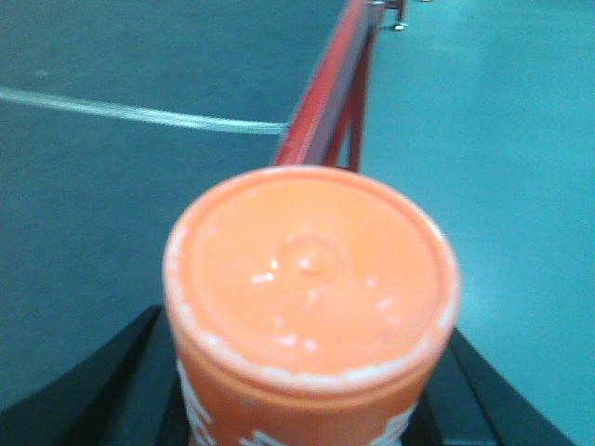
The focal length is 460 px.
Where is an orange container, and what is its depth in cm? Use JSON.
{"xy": [310, 279], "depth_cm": 8.3}
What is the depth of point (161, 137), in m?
0.61
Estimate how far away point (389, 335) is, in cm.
7.5
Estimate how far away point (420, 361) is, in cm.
7.3
